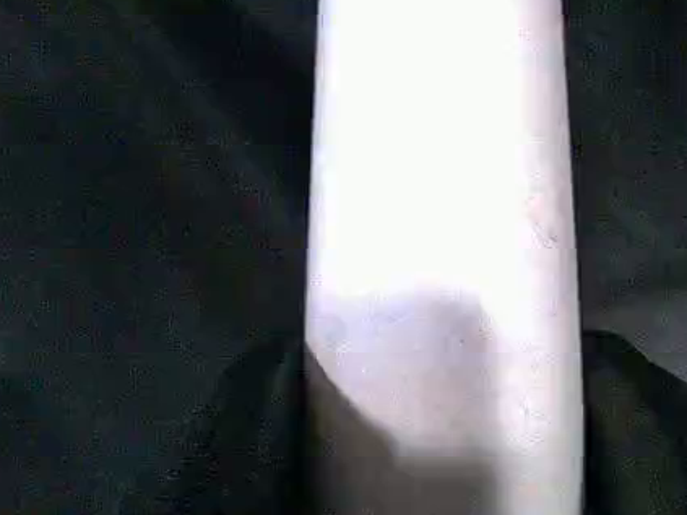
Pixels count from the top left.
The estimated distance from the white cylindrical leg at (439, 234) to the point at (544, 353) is 2cm.
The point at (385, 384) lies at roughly 8cm from the camera.
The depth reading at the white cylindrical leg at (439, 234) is 9cm.
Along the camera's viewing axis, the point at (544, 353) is 8cm out.
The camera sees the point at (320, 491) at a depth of 8cm.
